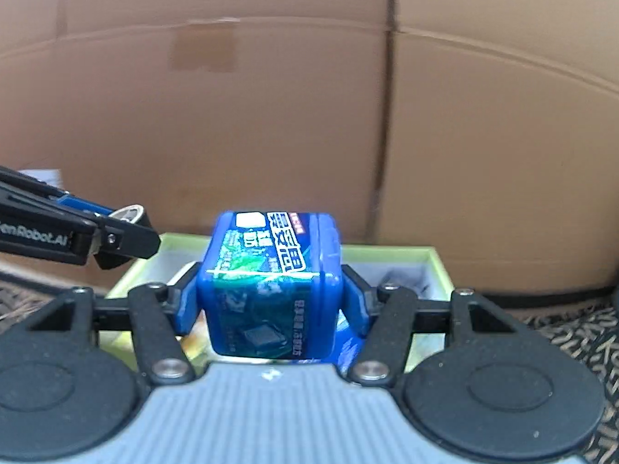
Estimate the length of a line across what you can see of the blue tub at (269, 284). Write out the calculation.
True span: about 4.5 cm
Edge pixels: (197, 282), (341, 288)
Apparent span = sqrt((341 - 197)^2 + (288 - 282)^2) = 144 px
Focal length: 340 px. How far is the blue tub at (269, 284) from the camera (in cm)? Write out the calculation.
Depth = focal length * true span / apparent span = 340 * 4.5 / 144 = 10.6 cm
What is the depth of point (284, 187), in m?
0.334
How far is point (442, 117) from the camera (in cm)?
29.3
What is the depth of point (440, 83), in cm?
28.2
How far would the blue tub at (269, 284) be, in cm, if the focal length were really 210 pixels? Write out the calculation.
Depth = focal length * true span / apparent span = 210 * 4.5 / 144 = 6.6 cm
